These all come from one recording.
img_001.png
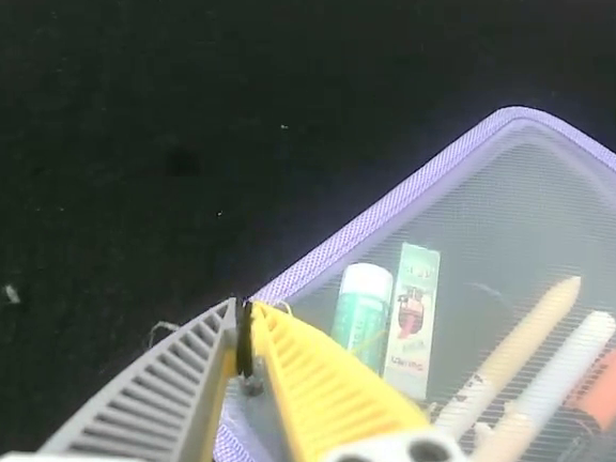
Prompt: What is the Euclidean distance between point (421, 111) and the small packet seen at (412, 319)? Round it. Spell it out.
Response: twelve centimetres

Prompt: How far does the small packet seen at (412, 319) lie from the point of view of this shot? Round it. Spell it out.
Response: nineteen centimetres

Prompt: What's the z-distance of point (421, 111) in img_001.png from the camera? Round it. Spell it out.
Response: twenty-six centimetres

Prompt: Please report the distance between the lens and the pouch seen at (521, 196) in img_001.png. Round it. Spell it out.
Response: twenty-four centimetres

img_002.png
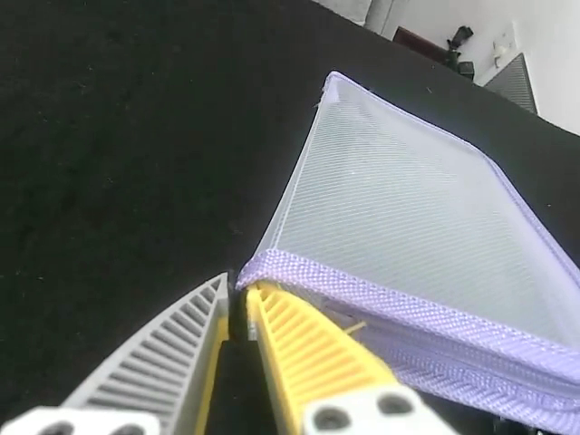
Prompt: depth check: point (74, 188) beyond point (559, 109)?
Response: no

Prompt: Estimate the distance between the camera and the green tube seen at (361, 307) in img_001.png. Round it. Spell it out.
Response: nineteen centimetres

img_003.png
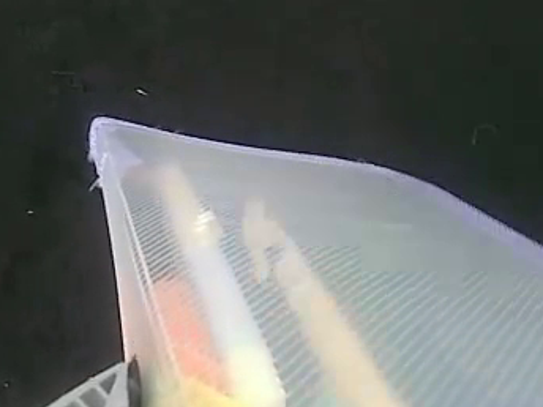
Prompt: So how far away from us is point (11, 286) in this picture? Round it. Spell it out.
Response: twenty-five centimetres

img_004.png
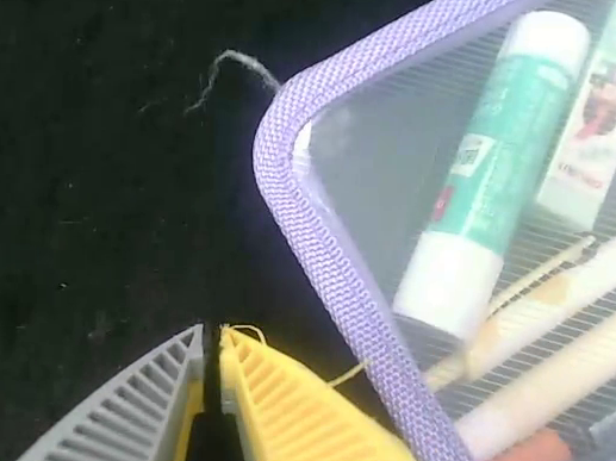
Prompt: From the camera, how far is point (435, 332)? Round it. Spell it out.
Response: fourteen centimetres

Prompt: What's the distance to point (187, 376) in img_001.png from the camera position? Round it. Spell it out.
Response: ten centimetres

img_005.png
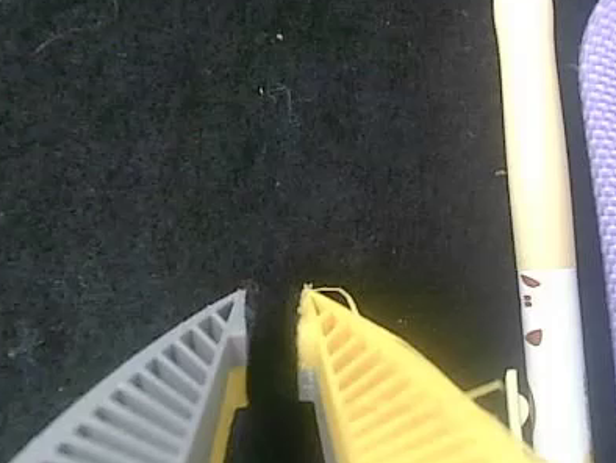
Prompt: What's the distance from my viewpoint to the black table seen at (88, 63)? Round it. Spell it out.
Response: fifteen centimetres

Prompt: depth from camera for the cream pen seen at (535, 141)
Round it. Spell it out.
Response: fourteen centimetres

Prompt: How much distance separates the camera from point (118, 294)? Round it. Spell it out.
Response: fifteen centimetres

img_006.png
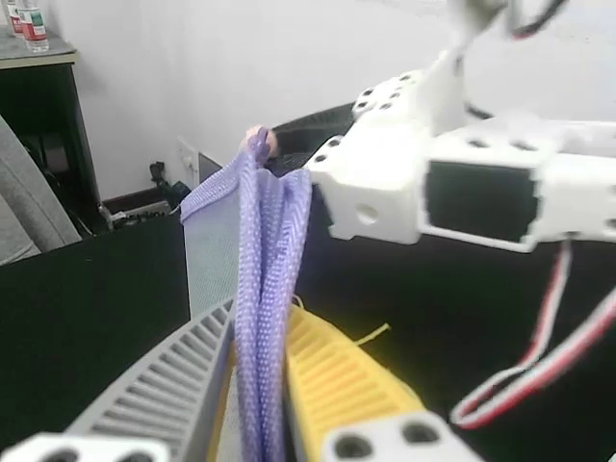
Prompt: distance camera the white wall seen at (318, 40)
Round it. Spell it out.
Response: ninety-one centimetres

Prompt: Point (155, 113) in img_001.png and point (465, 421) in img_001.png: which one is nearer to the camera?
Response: point (465, 421) in img_001.png

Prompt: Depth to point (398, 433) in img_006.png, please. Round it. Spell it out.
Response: seven centimetres

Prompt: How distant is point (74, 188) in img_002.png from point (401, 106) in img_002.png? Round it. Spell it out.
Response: twenty-three centimetres

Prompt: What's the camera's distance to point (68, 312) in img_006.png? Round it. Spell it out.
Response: forty-four centimetres

